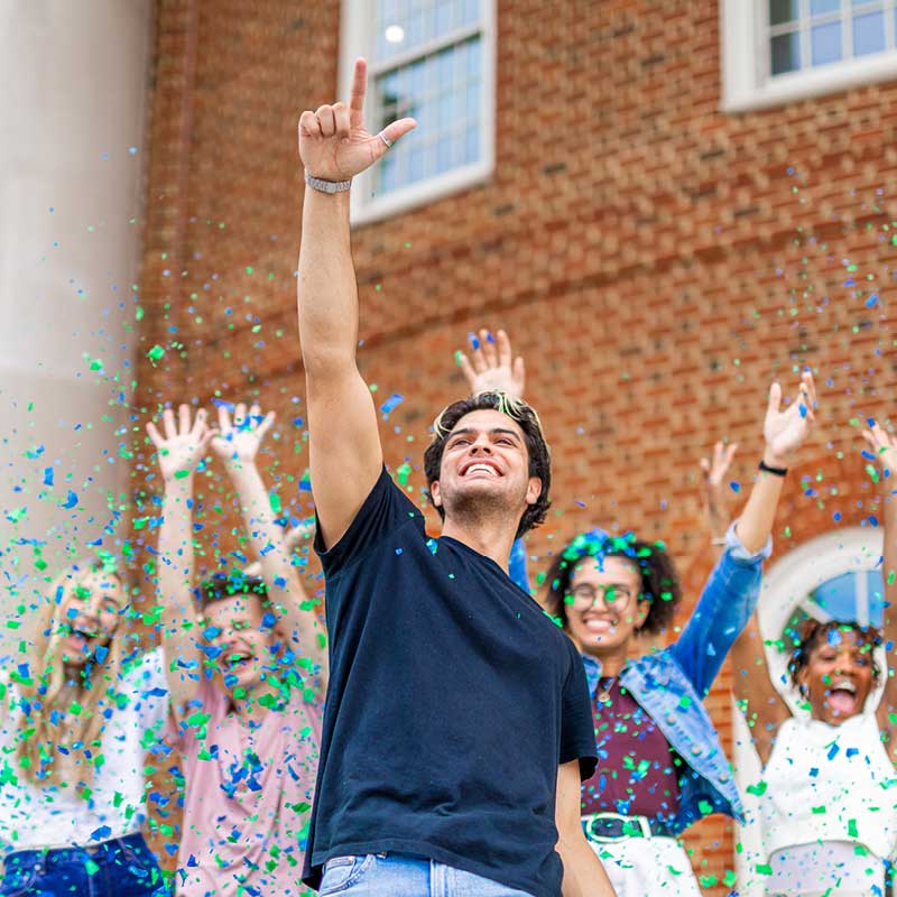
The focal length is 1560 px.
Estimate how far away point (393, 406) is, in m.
3.674
